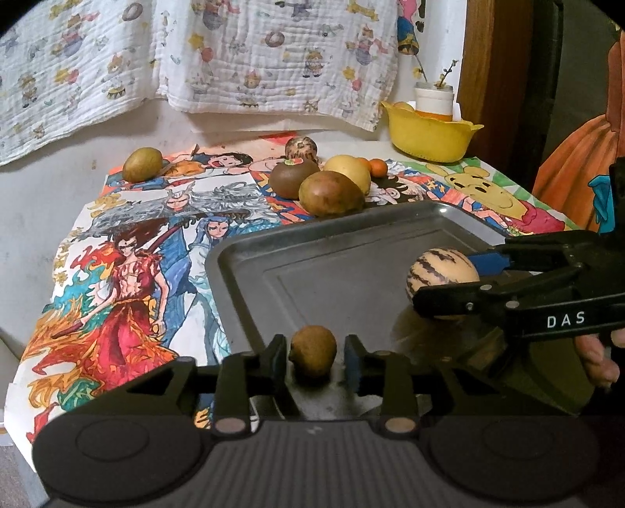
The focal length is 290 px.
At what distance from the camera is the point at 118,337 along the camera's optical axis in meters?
0.17

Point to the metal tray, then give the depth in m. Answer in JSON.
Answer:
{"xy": [351, 257], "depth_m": 0.262}

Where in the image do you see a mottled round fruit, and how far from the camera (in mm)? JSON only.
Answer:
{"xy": [300, 149], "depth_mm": 432}

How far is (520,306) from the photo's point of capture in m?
0.11

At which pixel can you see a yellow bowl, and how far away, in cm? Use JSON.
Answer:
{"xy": [430, 136], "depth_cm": 48.0}

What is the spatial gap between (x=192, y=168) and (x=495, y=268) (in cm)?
44.8

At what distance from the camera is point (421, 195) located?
0.39 meters

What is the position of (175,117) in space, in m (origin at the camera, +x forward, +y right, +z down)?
(0.433, -0.256, -0.281)

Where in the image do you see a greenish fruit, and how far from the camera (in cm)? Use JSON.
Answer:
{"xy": [142, 164], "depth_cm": 37.0}

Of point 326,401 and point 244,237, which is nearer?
point 326,401

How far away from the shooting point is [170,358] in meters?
0.17

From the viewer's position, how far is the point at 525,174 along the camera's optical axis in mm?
637

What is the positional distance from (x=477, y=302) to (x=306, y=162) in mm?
259

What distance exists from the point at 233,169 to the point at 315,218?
0.23m

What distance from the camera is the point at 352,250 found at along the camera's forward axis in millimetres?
271

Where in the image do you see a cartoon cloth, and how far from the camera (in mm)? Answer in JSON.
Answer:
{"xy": [129, 250], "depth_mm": 233}

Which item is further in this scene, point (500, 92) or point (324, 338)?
point (500, 92)

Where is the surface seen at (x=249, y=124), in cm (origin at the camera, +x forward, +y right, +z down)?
(48.4, -12.5, -27.5)

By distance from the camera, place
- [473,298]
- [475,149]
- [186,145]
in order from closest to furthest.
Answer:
[473,298]
[186,145]
[475,149]

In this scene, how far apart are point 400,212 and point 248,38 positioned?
401 millimetres

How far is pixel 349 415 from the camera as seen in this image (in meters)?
0.14

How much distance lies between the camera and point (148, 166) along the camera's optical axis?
0.38 metres

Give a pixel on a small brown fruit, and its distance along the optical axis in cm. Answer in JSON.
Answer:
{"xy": [313, 350], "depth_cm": 14.9}
